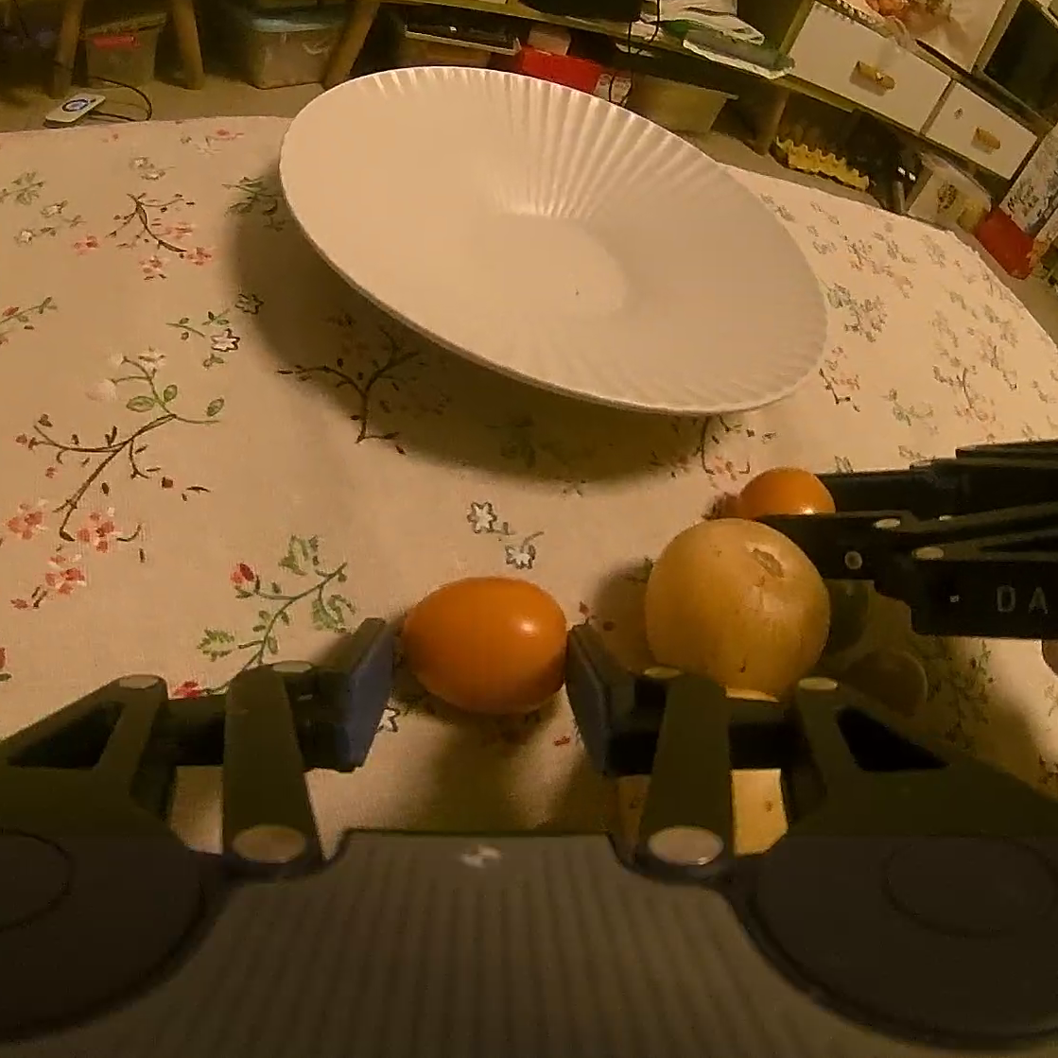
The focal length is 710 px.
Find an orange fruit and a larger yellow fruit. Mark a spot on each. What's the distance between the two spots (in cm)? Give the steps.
Orange fruit: at (485, 645), depth: about 14.4 cm
Larger yellow fruit: at (738, 602), depth: about 15.7 cm
Gap in the image plane: about 6.0 cm
Depth gap = 15.7 - 14.4 = 1.3 cm
Total distance = sqrt(gap in the image plane^2 + depth gap^2) = sqrt(6.0^2 + 1.3^2) = 6.1 cm
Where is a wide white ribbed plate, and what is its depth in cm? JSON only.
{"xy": [407, 144], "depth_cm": 26.4}
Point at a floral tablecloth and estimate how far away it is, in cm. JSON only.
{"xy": [29, 361], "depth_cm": 18.2}
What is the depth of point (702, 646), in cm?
15.9
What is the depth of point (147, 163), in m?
0.256
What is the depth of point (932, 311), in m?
0.368
